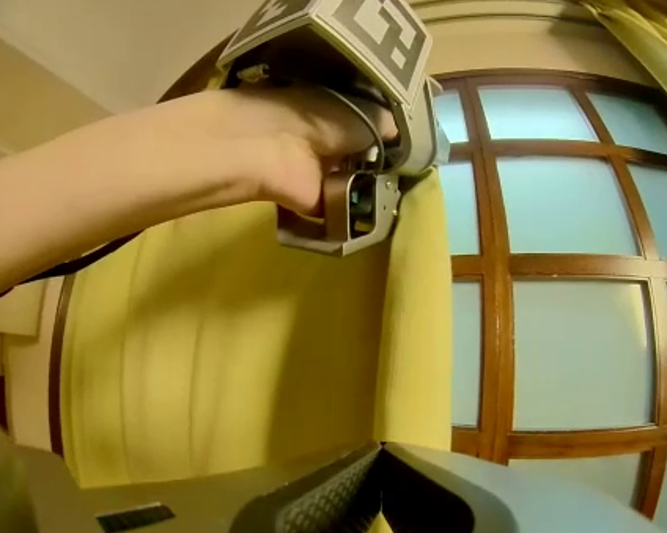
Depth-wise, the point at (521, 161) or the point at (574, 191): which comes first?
Checking the point at (521, 161) against the point at (574, 191), the one with less depth is the point at (574, 191).

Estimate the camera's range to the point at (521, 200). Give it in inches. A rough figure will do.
The point at (521, 200) lies at roughly 13 in from the camera.

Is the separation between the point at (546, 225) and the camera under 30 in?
Yep

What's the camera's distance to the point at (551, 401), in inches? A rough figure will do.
Along the camera's viewing axis, the point at (551, 401) is 8 in out.

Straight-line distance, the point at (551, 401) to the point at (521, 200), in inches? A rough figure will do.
From the point at (551, 401) to the point at (521, 200) it is 13 in.

